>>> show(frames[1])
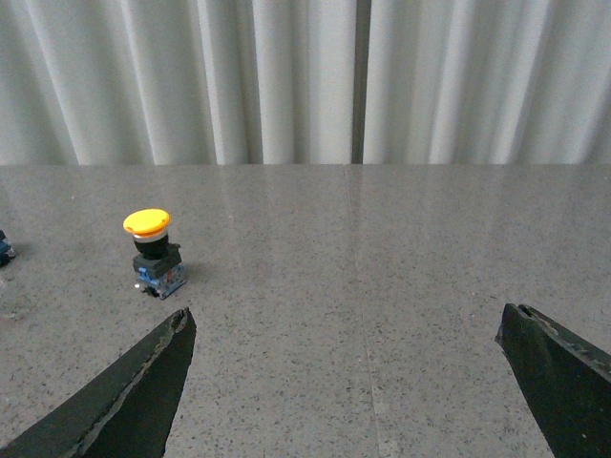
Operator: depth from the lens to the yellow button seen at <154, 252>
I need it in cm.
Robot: Approx. 33.0cm.
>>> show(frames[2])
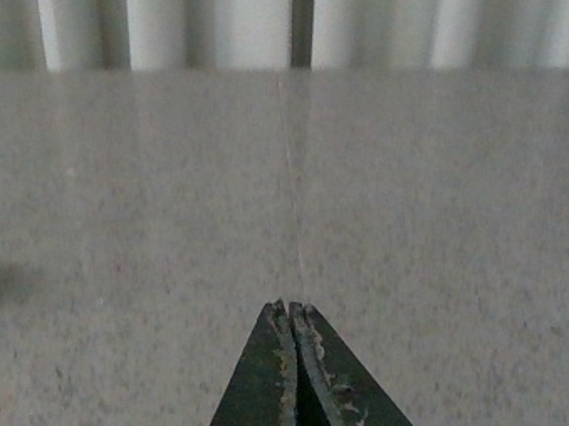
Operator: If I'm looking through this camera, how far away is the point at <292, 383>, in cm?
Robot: Approx. 8.1cm.
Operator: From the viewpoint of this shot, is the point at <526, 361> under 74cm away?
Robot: Yes.
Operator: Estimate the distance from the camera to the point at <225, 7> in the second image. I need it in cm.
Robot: Approx. 64.2cm.
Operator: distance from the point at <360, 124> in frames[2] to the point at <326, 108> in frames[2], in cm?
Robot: Approx. 3.8cm.
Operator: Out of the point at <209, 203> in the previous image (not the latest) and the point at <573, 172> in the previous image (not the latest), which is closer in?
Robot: The point at <209, 203> in the previous image (not the latest).
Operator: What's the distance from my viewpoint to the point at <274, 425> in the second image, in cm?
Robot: Approx. 7.4cm.
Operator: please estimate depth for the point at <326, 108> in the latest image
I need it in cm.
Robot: Approx. 56.9cm.
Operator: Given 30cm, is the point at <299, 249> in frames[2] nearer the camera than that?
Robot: No.
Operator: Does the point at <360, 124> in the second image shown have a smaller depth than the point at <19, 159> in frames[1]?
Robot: Yes.
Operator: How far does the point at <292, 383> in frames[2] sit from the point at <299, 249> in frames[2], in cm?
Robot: Approx. 32.0cm.
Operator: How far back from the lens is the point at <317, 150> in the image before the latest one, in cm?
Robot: Approx. 68.8cm.
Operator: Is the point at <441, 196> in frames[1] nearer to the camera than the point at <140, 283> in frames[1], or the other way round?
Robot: The point at <140, 283> in frames[1].
